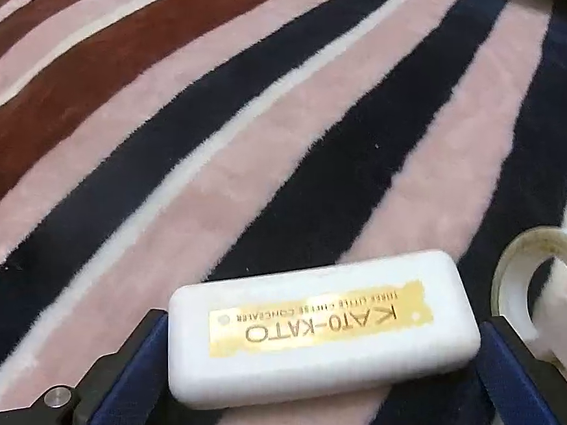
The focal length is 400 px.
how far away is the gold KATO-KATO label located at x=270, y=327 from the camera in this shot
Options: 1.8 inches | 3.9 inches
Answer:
3.9 inches
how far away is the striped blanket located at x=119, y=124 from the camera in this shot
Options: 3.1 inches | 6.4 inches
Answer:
6.4 inches
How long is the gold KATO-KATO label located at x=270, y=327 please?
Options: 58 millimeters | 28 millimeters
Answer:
58 millimeters
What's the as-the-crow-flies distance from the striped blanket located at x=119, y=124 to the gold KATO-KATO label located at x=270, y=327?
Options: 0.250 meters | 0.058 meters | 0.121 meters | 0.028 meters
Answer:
0.121 meters
